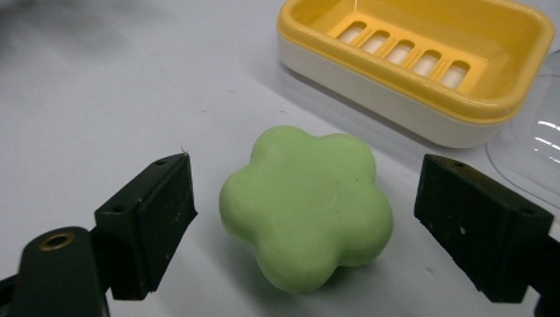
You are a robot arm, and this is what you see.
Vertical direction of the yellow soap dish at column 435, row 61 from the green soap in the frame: up
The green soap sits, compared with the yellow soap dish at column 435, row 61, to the left in the photo.
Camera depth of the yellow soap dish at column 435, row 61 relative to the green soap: farther.
